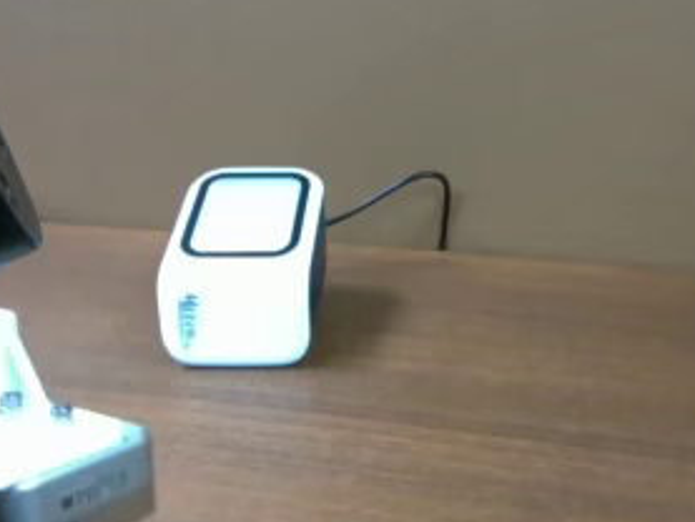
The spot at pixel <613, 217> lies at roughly 594 mm from the camera.
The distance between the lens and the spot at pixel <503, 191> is 614 mm.
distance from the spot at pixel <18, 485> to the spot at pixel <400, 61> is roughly 458 mm
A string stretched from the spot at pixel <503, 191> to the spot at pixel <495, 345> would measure 151 mm.
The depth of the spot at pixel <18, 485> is 201 mm.
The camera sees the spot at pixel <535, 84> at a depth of 572 mm.
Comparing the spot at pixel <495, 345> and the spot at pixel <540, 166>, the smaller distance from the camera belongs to the spot at pixel <495, 345>.
